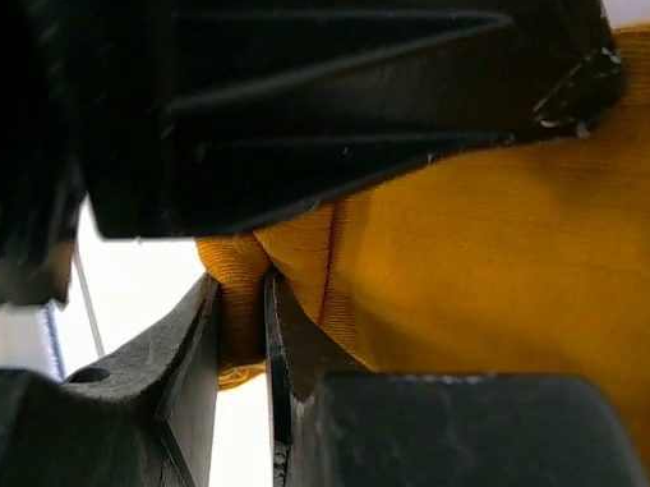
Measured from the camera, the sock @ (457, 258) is 10.8 cm away.
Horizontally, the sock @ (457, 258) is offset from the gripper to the right.
